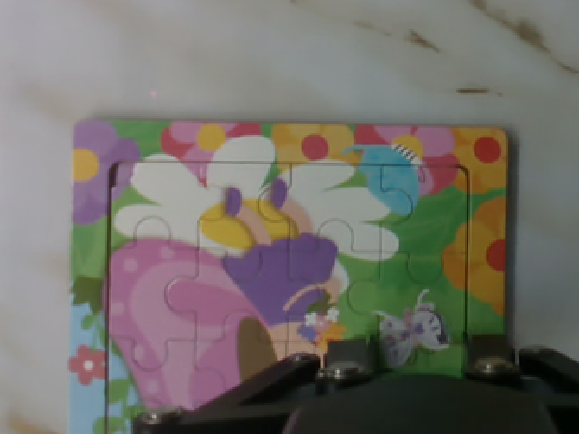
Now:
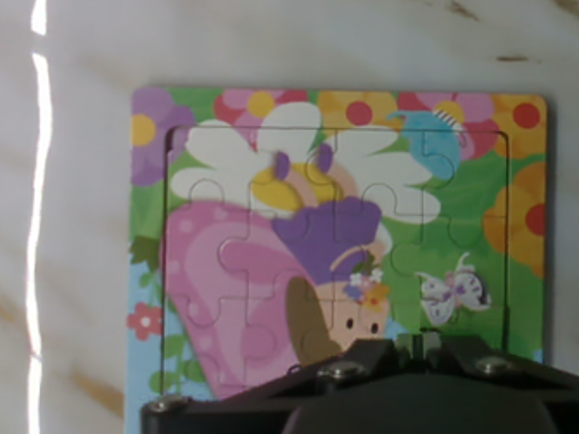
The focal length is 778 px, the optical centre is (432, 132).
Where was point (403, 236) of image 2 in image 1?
[360, 273]
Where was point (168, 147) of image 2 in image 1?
[112, 183]
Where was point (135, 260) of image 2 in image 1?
[77, 301]
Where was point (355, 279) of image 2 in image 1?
[310, 319]
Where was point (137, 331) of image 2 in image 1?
[79, 375]
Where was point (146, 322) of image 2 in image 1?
[88, 366]
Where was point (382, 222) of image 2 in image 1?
[339, 259]
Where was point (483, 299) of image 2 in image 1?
[442, 338]
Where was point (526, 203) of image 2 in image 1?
[486, 238]
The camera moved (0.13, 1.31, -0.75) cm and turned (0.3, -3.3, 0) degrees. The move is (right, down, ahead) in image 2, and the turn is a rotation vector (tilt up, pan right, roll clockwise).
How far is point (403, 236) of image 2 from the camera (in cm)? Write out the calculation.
Match in image 1: (360, 273)
Lens distortion: small
Without the rotation = (360, 273) rotated by (-0.3, 3.3, 0) degrees = (405, 277)
Parallax in y = 277 − 236 = 41 px
Pixels from centre = 277 − 132 = 145 px
Depth = (focal length × move down − pixels from centre × move ahead) ÷ parallax = (778 × 1.31 − 145 × (-0.75)) ÷ 41 = (1019.18 − (-108.75)) ÷ 41 = 1127.93 ÷ 41 = 27.5 cm
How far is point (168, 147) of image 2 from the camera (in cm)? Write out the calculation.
Match in image 1: (112, 183)
Lens distortion: small
Without the rotation = (112, 183) rotated by (-0.3, 3.3, 0) degrees = (163, 186)
Parallax in y = 186 − 147 = 39 px
Pixels from centre = 186 − 132 = 54 px
Depth = (focal length × move down − pixels from centre × move ahead) ÷ parallax = (778 × 1.31 − 54 × (-0.75)) ÷ 39 = (1019.18 − (-40.5)) ÷ 39 = 1059.68 ÷ 39 = 27.2 cm
